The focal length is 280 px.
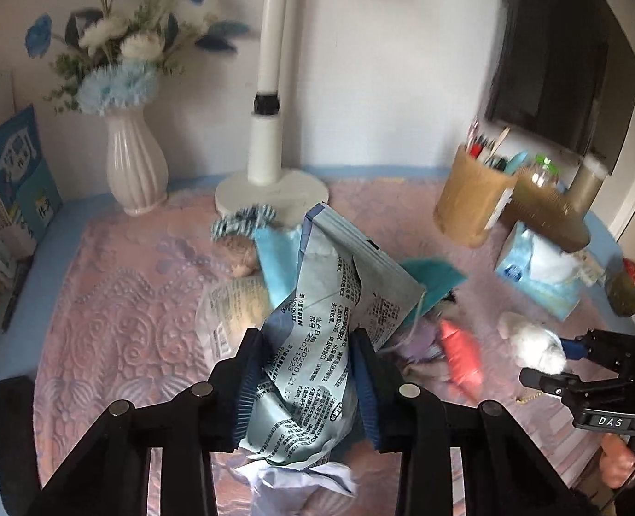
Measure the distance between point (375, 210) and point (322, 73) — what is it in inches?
9.12

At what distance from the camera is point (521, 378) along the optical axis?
16.6 cm

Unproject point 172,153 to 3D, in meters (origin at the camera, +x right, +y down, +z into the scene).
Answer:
(-0.230, -0.169, 0.388)

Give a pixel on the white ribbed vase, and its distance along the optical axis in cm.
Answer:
[135,163], 29.6 cm

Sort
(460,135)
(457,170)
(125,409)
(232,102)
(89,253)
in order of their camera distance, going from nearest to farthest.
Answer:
(125,409) → (89,253) → (457,170) → (232,102) → (460,135)

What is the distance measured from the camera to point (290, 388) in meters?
0.107

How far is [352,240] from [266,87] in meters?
0.289

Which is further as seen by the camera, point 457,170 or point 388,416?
point 457,170

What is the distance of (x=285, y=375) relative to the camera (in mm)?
108

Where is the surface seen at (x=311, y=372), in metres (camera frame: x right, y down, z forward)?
(-0.002, 0.046, 0.107)

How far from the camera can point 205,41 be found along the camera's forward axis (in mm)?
277

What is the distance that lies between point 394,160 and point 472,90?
9.32 inches

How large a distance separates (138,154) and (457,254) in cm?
44.0

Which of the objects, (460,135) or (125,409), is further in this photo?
(460,135)

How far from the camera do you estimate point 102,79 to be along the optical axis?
0.656ft

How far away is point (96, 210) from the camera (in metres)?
0.348

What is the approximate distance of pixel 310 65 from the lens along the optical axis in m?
0.358

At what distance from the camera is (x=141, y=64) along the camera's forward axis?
213 millimetres
